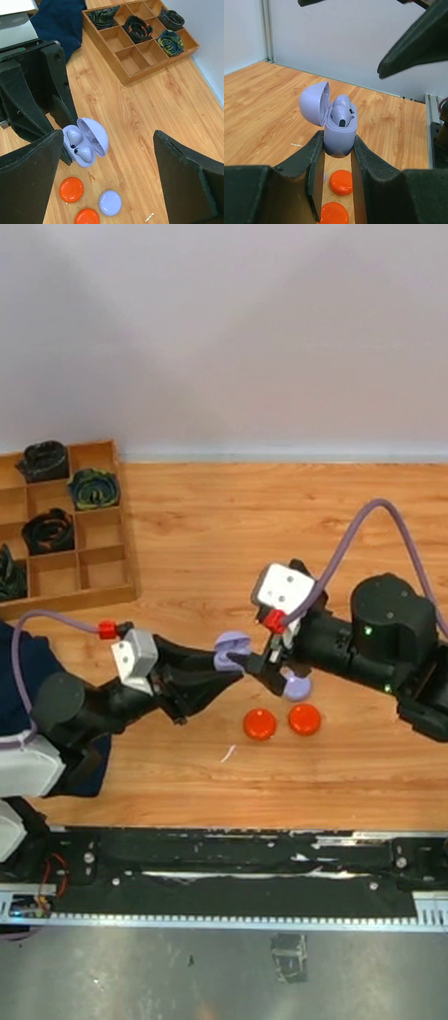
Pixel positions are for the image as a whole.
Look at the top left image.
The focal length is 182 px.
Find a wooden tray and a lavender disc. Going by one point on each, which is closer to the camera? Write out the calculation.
Wooden tray: pixel (161, 65), depth ≈ 58.0 cm
Lavender disc: pixel (109, 202), depth ≈ 37.3 cm
Comparison: 37.3 < 58.0
Closer: lavender disc
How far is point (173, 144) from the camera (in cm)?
11.1
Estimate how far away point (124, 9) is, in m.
0.64
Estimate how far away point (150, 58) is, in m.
0.61
